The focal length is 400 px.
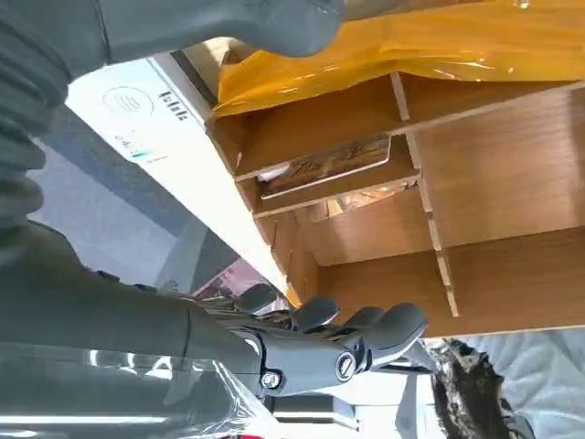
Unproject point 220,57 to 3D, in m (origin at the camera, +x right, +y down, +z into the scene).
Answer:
(-0.046, -0.105, 0.257)

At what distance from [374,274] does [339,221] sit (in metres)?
0.05

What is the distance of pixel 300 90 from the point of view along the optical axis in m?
0.20

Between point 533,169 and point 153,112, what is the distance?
236 millimetres

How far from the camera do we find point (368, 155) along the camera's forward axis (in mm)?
172

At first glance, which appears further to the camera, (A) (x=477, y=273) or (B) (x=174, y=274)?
(B) (x=174, y=274)

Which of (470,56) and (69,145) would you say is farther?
(69,145)

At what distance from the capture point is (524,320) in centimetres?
22.5

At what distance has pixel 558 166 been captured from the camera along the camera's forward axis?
22.0 centimetres

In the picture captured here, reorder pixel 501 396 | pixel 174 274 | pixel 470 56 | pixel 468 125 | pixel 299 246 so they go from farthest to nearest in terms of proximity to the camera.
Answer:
1. pixel 174 274
2. pixel 501 396
3. pixel 299 246
4. pixel 468 125
5. pixel 470 56

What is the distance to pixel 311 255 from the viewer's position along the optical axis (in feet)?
0.98

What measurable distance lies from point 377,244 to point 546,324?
0.11 meters

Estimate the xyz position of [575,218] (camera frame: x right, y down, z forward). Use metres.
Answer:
(0.174, -0.001, 0.236)

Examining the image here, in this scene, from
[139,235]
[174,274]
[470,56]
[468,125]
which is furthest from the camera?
[139,235]

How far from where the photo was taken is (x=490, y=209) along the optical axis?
24.6 centimetres

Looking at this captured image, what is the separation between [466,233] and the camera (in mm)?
260

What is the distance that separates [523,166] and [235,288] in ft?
2.61

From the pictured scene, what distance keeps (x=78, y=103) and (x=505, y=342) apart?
644 millimetres

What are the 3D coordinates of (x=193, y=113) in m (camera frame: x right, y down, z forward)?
(-0.064, -0.068, 0.257)

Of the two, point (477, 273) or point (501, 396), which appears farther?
point (501, 396)

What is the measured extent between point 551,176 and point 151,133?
25.5 centimetres

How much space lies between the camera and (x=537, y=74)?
156 millimetres

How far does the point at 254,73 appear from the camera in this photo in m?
0.21
